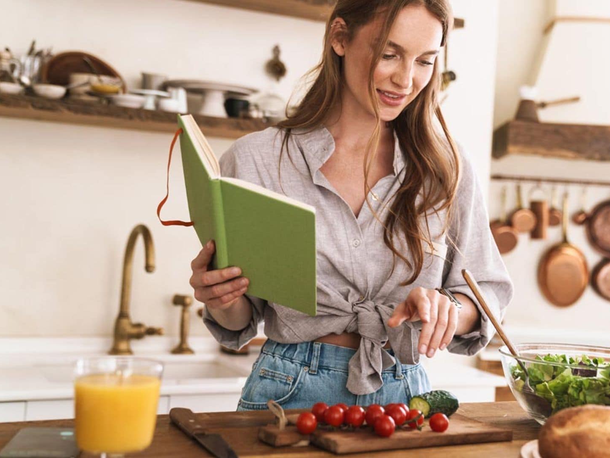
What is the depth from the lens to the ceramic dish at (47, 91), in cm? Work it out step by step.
Edge pixels: (32, 88), (66, 92)
Physical span across the view ≈ 10.5 cm
Apparent span = √((66 - 32)² + (92 - 88)²) = 34 px
Focal length ≈ 800 px
Depth = focal length × physical span / apparent span = 800 × 10.5 / 34 = 247.1 cm
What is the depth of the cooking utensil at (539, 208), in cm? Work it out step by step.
Edge pixels: (539, 183), (540, 240)
Physical span across the view ≈ 24.2 cm
Apparent span = √((540 - 539)² + (240 - 183)²) = 57 px
Depth = focal length × physical span / apparent span = 800 × 24.2 / 57 = 339.6 cm
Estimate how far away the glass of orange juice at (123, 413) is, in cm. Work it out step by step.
Edge pixels: (118, 356), (118, 457)
Physical span across the view ≈ 11.5 cm
Apparent span = 457 - 356 = 101 px
Depth = focal length × physical span / apparent span = 800 × 11.5 / 101 = 91.1 cm
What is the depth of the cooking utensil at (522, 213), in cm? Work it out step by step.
Edge pixels: (516, 185), (535, 227)
Physical span across the view ≈ 19.7 cm
Apparent span = √((535 - 516)² + (227 - 185)²) = 46 px
Depth = focal length × physical span / apparent span = 800 × 19.7 / 46 = 342.6 cm
